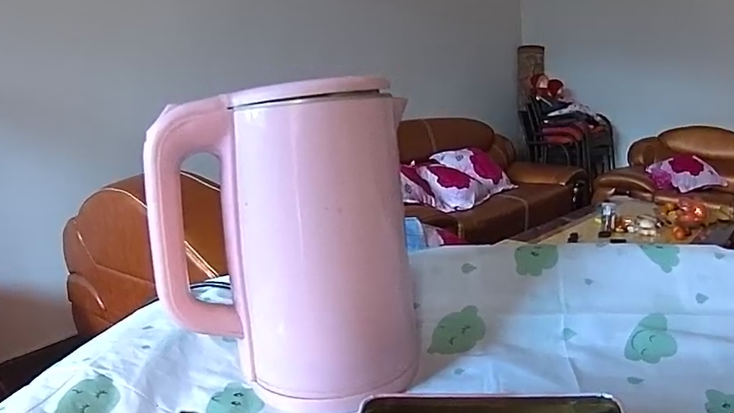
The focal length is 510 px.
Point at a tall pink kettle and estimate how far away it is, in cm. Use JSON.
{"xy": [320, 316], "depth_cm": 34.1}
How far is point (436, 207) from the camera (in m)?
2.572
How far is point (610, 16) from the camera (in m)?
3.774
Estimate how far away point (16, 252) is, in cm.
176.8
